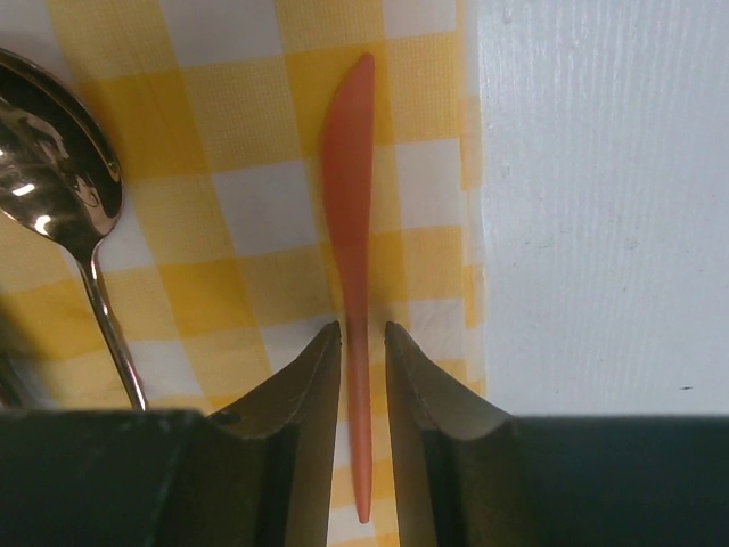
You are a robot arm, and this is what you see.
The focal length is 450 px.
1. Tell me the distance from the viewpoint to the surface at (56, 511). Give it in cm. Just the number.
2.9
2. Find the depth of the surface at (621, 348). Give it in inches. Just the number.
6.8
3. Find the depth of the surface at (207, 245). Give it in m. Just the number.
0.131
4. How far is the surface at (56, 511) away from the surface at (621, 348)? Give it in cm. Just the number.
18.9
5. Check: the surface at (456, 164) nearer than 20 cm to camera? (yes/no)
yes
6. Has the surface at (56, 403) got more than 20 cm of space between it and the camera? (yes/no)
no
